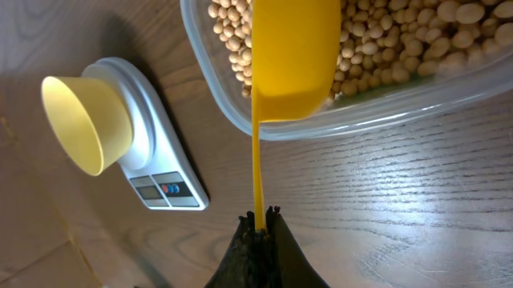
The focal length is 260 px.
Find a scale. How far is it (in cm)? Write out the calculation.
Pixel: (154, 163)
Edge pixels: (103, 58), (177, 210)
Apparent span = √((177 − 103)² + (210 − 58)²) = 169 px
True span ≈ 21.5 cm
Distance from the camera = focal length × true span / apparent span = 260 × 21.5 / 169 = 33.1 cm
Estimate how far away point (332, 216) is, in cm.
23.7
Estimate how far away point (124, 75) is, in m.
0.292
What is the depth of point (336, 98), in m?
0.139
